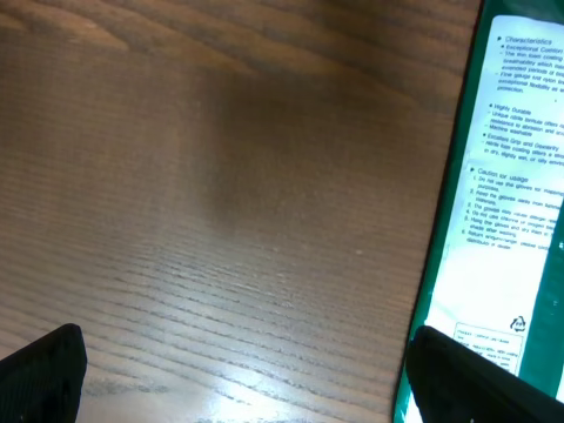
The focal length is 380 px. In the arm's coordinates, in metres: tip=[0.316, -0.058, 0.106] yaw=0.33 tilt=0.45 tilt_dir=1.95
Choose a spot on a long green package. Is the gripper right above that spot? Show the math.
Long green package: at (517, 291)
Going straight down, the gripper lands at: (245, 272)
Offset right in the image ≈ 0.138 m
Offset up in the image ≈ -0.006 m
Image right, in the arm's axes = (cos(yaw), sin(yaw)) = (cos(0.33), sin(0.33)) = (0.946, 0.324)
Image up, in the arm's axes = (-sin(yaw), cos(yaw)) = (-0.324, 0.946)
Move = offset right × image right + offset up × image up = 0.138 × (0.946, 0.324) + (-0.006) × (-0.324, 0.946) = (0.132, 0.039) m
Target = tip + move = (0.316, -0.058) + (0.132, 0.039) = (0.448, -0.019) m
Distance to move = √(0.132² + 0.039²) = 0.138 m
Lined up (within 0.02 m)? 0.138 ≥ 0.02, so no
